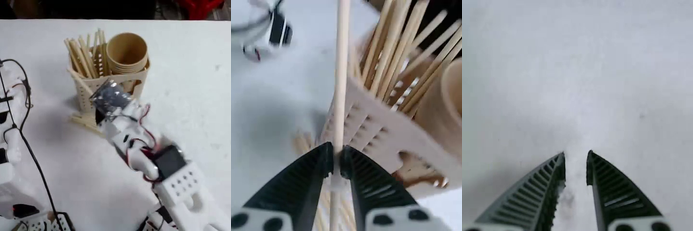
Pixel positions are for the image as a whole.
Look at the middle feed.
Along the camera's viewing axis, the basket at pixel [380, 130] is 18.5 cm out.
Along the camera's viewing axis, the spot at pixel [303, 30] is 37.7 cm out.
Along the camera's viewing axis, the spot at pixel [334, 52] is 37.5 cm out.
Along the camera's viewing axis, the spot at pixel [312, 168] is 10.9 cm out.
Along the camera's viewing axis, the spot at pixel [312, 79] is 33.7 cm out.
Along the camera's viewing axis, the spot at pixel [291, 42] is 35.8 cm out.
